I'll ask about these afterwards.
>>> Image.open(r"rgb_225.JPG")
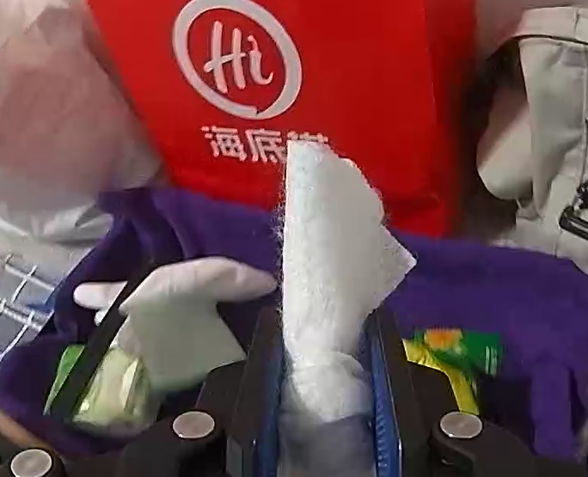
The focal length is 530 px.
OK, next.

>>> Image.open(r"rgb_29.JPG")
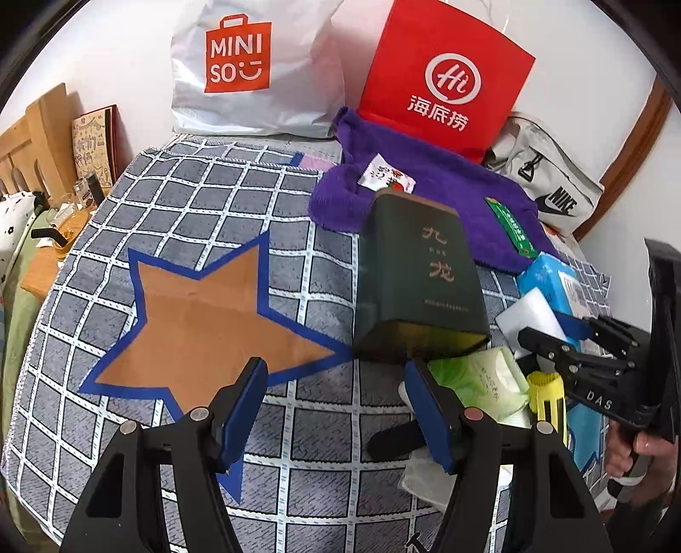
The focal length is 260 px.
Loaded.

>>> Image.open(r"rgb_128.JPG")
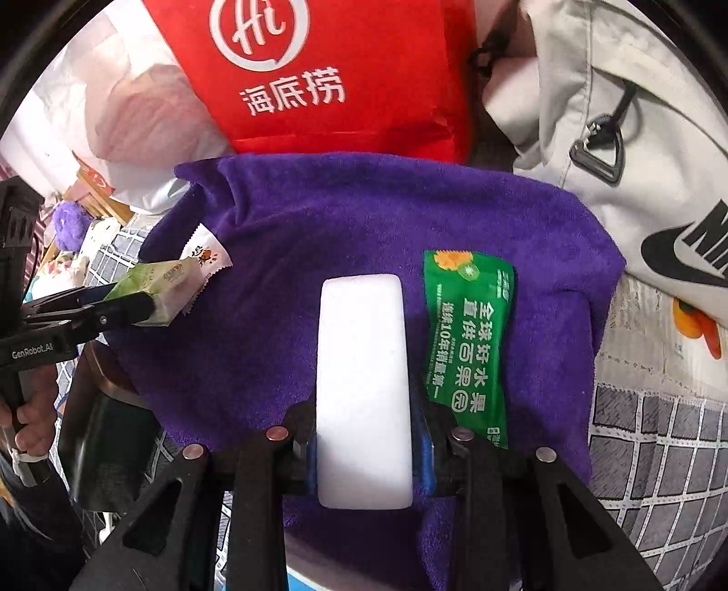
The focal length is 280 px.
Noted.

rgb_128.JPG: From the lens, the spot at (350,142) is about 17.4 cm away.
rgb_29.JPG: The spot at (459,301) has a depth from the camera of 14.5 cm.
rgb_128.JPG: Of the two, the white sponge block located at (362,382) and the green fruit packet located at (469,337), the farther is the green fruit packet.
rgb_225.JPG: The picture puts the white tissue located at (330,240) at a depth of 11.8 cm.
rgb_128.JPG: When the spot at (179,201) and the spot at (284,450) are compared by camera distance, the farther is the spot at (179,201).
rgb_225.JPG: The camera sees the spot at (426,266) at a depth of 32.5 cm.
